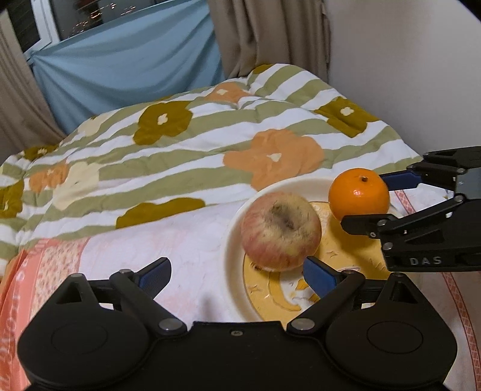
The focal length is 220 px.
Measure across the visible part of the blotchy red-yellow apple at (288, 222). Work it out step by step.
Actual size: about 7.0 cm
Endpoints: (249, 258), (310, 204)
Size in pixels = sqrt((310 - 249)^2 + (258 - 204)^2) = 81 px
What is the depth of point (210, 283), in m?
0.22
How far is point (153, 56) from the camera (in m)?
1.02
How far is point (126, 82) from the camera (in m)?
1.08
